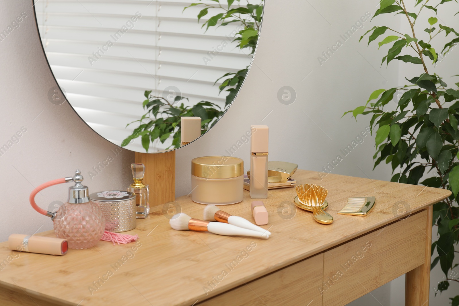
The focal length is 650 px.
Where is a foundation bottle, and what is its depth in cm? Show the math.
Pixel: (258, 162)
Opposite edges: (258, 198), (259, 125)
Apparent size = sqrt((259 - 258)^2 + (198 - 125)^2) = 73 px
True size ≈ 12.6 cm
Depth = focal length * true size / apparent size = 650 * 12.6 / 73 = 112.2 cm
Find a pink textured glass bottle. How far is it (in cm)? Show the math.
Pixel: (79, 217)
Opposite edges: (75, 171), (81, 247)
Apparent size = sqrt((81 - 75)^2 + (247 - 171)^2) = 76 px
True size ≈ 10.2 cm
Depth = focal length * true size / apparent size = 650 * 10.2 / 76 = 87.2 cm
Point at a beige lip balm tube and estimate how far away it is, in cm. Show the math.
Pixel: (38, 244)
Opposite edges: (8, 241), (68, 247)
Apparent size = sqrt((68 - 8)^2 + (247 - 241)^2) = 60 px
True size ≈ 8.0 cm
Depth = focal length * true size / apparent size = 650 * 8.0 / 60 = 86.7 cm
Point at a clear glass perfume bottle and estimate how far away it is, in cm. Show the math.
Pixel: (140, 191)
Opposite edges: (136, 163), (143, 218)
Apparent size = sqrt((143 - 136)^2 + (218 - 163)^2) = 55 px
True size ≈ 8.7 cm
Depth = focal length * true size / apparent size = 650 * 8.7 / 55 = 102.8 cm
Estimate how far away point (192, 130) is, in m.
1.15
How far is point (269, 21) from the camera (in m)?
1.40
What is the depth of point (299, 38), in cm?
148.5
